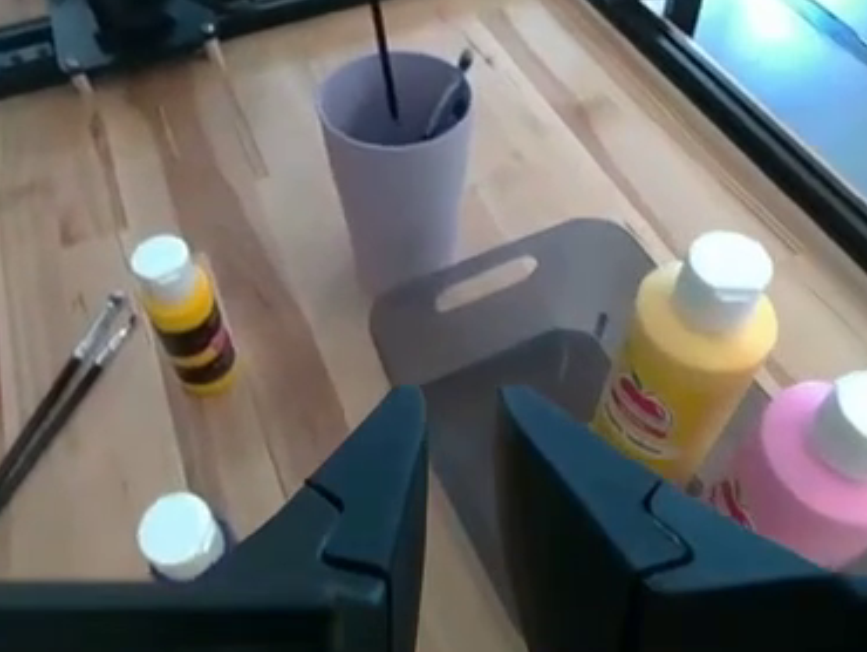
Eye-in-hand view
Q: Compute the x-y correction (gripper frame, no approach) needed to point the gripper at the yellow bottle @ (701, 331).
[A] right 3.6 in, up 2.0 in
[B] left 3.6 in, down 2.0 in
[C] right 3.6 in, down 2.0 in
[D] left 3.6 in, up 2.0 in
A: C
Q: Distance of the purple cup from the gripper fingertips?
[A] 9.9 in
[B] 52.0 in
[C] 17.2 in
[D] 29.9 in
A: A
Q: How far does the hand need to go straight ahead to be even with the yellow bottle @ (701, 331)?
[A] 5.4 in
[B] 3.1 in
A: A
